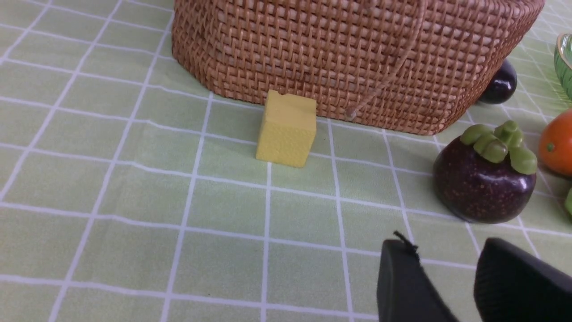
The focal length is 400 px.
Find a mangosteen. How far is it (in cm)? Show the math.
Location: (485, 187)
Opposite edges: (479, 124), (491, 223)
Size in pixels = √((491 − 479)² + (223 − 124)²) = 100 px
Real size ≈ 6.8 cm
Depth = focal length × real size ÷ size in pixels = 400 × 6.8 ÷ 100 = 27.2 cm
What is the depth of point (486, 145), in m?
0.26
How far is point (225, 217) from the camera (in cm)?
25.0
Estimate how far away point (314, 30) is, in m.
0.27
